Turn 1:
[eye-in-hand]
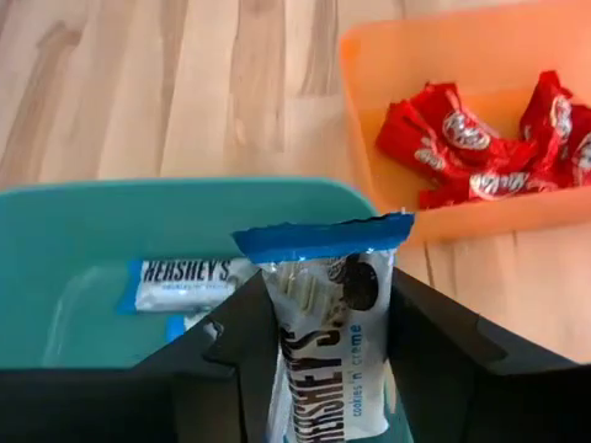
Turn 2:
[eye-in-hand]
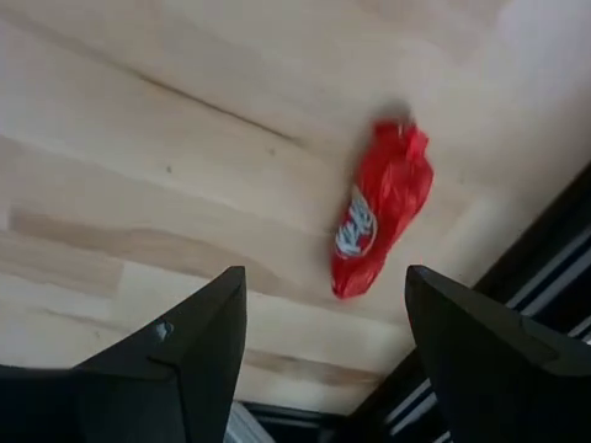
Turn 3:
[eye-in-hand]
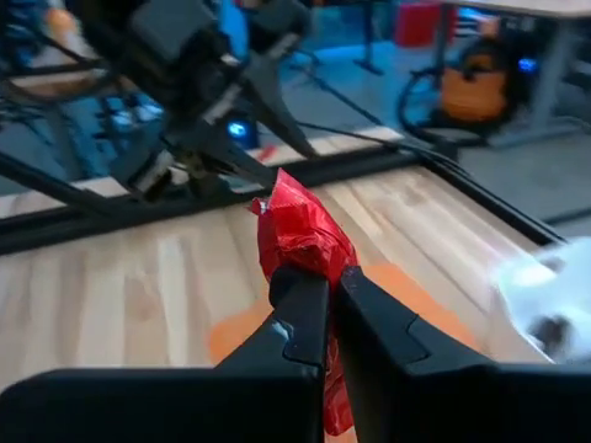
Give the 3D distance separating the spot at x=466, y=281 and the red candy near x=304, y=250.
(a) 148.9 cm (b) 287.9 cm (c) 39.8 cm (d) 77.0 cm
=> (c)
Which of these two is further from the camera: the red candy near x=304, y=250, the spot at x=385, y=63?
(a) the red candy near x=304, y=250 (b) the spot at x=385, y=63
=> (b)
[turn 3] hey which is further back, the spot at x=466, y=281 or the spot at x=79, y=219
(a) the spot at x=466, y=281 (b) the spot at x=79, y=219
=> (b)
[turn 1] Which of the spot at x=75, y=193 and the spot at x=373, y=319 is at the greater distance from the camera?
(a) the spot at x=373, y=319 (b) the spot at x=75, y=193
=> (b)
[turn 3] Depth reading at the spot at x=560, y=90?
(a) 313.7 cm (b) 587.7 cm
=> (a)
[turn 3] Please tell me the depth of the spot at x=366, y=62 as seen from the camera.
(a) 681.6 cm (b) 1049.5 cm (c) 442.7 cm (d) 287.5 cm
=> (c)
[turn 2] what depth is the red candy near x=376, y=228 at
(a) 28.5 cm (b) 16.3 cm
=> (b)
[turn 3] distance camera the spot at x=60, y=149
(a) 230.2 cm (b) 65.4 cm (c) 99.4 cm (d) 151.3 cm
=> (d)
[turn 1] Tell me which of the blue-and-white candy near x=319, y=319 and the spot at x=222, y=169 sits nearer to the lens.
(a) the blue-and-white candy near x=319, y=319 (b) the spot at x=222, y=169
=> (a)
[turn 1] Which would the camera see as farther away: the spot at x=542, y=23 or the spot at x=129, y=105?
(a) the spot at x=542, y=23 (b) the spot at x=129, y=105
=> (b)
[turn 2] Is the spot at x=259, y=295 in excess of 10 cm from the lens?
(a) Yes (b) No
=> (a)
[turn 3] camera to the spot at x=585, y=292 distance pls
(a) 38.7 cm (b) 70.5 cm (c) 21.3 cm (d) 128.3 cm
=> (a)
